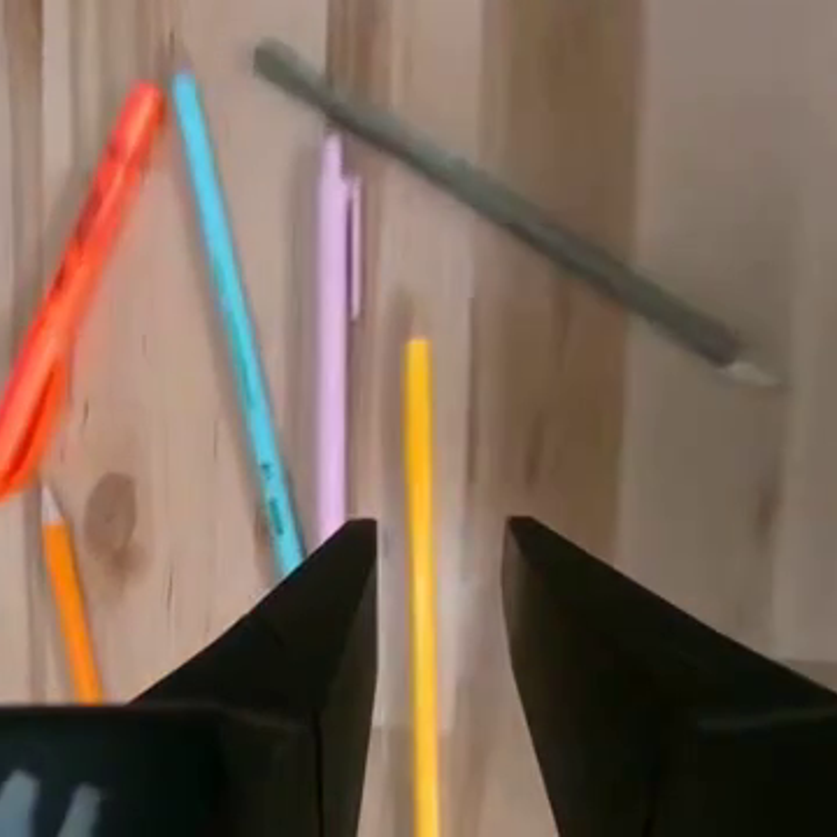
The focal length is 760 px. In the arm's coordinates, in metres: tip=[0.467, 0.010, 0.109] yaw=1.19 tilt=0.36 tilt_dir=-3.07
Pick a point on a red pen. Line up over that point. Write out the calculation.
Red pen: at (63, 305)
Where the gripper would land: (476, 474)
Error right in the image ≈ -0.122 m
Error up in the image ≈ 0.049 m
Image right, in the arm's axes = (cos(yaw), sin(yaw)) = (cos(1.19), sin(1.19)) = (0.372, 0.928)
Image up, in the arm's axes = (-sin(yaw), cos(yaw)) = (-0.928, 0.372)
Move = error right · image right + error up · image up = -0.122 · (0.372, 0.928) + 0.049 · (-0.928, 0.372) = (-0.091, -0.095) m
New position = tip + move = (0.467, 0.010) + (-0.091, -0.095) = (0.376, -0.085) m
Length of the move = √((-0.091)² + (-0.095)²) = 0.132 m
Already lined up (within 0.02 m)? 0.132 ≥ 0.02, so no
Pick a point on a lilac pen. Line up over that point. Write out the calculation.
Lilac pen: at (333, 328)
Where the gripper would land: (476, 474)
Error right in the image ≈ -0.041 m
Error up in the image ≈ 0.042 m
Image right, in the arm's axes = (cos(yaw), sin(yaw)) = (cos(1.19), sin(1.19)) = (0.372, 0.928)
Image up, in the arm's axes = (-sin(yaw), cos(yaw)) = (-0.928, 0.372)
Move = error right · image right + error up · image up = -0.041 · (0.372, 0.928) + 0.042 · (-0.928, 0.372) = (-0.054, -0.022) m
New position = tip + move = (0.467, 0.010) + (-0.054, -0.022) = (0.413, -0.012) m
Length of the move = √((-0.054)² + (-0.022)²) = 0.058 m
Already lined up (within 0.02 m)? 0.058 ≥ 0.02, so no
